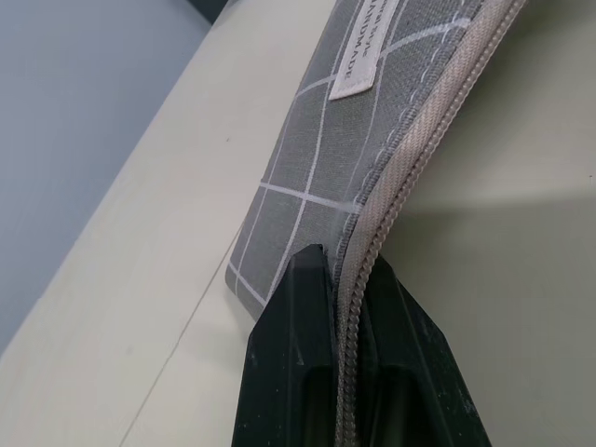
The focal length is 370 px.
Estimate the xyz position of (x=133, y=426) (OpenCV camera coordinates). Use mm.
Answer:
(-92, 112, 202)

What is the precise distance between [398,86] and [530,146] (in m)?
0.048

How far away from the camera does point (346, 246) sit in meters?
0.073

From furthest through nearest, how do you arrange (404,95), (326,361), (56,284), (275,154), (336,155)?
(56,284), (275,154), (336,155), (404,95), (326,361)

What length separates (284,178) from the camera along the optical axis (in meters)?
0.137

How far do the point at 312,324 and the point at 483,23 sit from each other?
6.7cm

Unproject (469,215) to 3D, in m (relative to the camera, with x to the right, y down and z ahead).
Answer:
(0.050, -0.003, 0.105)

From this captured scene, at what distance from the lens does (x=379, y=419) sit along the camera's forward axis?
60 millimetres

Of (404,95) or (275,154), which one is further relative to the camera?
(275,154)

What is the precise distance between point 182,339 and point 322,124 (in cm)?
15.3

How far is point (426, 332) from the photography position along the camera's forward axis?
0.063 m

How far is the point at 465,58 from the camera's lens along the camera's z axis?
0.072 m

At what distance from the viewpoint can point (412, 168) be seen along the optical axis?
71 millimetres

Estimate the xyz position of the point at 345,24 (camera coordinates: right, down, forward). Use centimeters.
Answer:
(1.7, -7.2, 13.1)

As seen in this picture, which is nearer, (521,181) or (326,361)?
(326,361)

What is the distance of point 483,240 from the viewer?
102 millimetres

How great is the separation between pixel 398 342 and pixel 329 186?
0.055m

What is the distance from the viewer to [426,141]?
0.071 meters

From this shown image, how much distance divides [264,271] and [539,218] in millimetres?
88

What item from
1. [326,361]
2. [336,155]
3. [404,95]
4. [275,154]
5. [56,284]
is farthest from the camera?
[56,284]

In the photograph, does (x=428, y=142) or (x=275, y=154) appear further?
(x=275, y=154)

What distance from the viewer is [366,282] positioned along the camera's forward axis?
0.069 m
